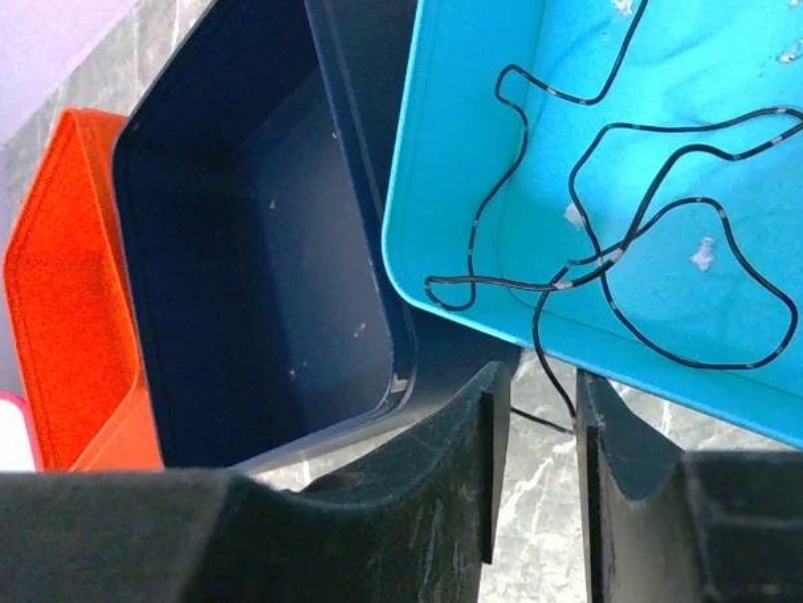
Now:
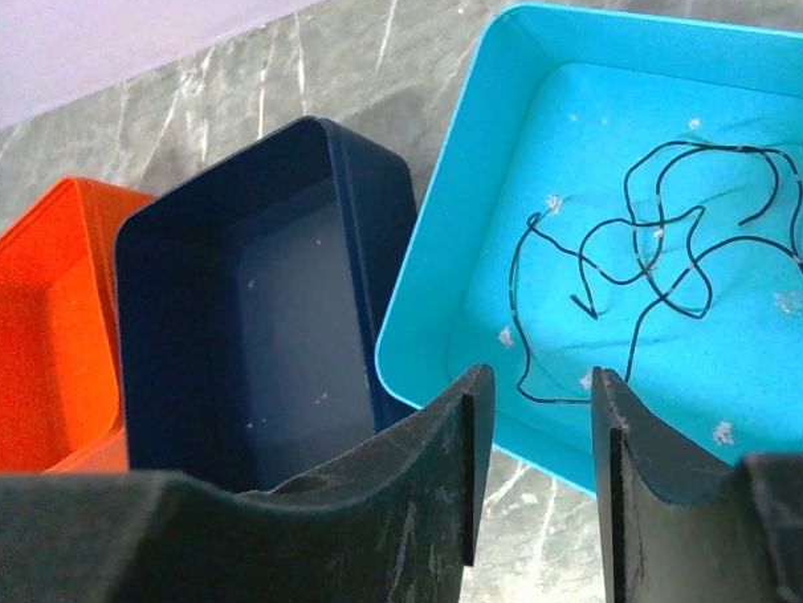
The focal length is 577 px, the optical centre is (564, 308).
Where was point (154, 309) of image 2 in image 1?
[168, 245]
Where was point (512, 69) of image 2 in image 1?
out of view
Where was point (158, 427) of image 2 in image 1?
[186, 380]
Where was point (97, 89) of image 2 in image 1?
[112, 24]
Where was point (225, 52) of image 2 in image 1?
out of view
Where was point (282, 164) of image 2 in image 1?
[268, 31]
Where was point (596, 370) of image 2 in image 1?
moved
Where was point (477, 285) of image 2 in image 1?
[528, 143]
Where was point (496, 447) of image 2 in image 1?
[564, 356]
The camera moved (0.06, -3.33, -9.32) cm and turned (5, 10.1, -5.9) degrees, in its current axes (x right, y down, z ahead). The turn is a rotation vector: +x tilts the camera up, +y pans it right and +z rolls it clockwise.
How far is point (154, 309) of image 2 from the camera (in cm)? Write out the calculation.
In image 1: (168, 245)
Lens distortion: small
Corrected for the turn = (168, 245) rotated by (-5, -10.1, 5.9) degrees = (9, 238)
Shift in x = 9 - 154 = -145 px
Pixels from centre = 9 - 564 = -555 px
Depth = (focal length · move right - pixels from centre · move ahead) / shift = (577 · 0.06 - (-555) · (-9.32)) / (-145) = (34.62 - 5172.6) / (-145) = -5137.98 / (-145) = 35.4 cm
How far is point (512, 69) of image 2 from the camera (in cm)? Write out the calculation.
In image 1: out of view, so can't triangulate
Depth by eye ≈ 27.6 cm
